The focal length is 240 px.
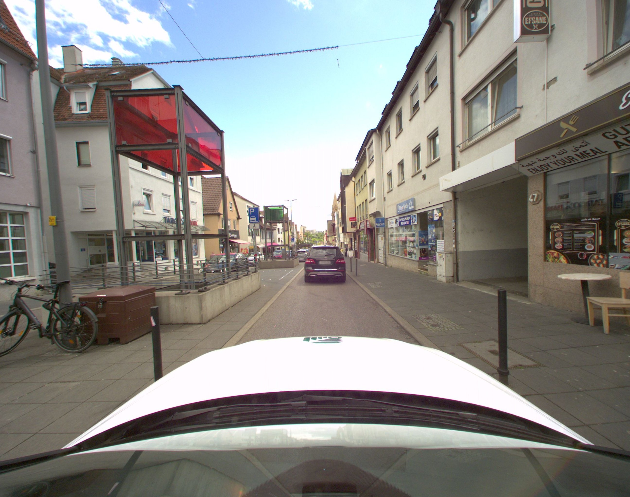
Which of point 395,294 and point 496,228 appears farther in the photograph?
point 496,228

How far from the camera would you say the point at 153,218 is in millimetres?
17469

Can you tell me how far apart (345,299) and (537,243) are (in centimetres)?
470

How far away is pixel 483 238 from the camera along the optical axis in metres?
8.07

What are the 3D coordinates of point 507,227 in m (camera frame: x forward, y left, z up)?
(8.06, -6.45, 0.66)

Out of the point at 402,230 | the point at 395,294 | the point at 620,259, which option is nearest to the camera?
the point at 620,259

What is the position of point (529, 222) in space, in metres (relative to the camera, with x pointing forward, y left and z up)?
(5.28, -4.72, 0.55)

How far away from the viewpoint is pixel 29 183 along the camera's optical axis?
10132mm

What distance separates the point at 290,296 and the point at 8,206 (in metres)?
12.2

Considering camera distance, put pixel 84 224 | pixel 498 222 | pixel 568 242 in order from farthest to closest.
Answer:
pixel 84 224 → pixel 498 222 → pixel 568 242

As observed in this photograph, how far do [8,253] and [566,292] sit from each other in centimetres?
1799

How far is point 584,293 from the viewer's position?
3.97m

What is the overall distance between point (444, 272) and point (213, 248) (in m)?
26.6

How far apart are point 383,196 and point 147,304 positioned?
15332mm

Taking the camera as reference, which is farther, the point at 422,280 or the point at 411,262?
the point at 411,262

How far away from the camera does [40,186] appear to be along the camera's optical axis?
34.4 ft

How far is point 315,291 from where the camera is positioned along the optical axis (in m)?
8.50

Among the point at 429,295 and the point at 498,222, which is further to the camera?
the point at 498,222

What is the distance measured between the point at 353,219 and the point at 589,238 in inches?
986

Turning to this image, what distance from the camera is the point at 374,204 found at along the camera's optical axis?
1757cm

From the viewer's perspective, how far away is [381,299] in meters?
6.86

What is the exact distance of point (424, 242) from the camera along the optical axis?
1151 cm

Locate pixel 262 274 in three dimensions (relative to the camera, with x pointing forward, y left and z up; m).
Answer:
(14.73, 3.55, -1.70)
